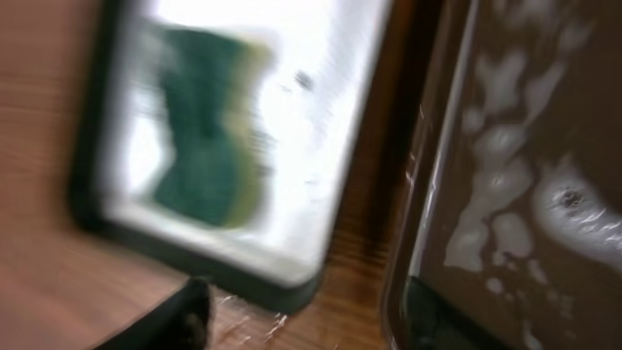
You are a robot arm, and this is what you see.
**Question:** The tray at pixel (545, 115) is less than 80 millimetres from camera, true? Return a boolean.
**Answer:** false

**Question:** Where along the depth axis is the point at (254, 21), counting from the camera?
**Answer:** 194 millimetres

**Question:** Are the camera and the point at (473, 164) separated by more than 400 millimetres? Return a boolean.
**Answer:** false

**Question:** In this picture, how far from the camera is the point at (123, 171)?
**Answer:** 228 millimetres

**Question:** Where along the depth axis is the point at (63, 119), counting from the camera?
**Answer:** 250 millimetres

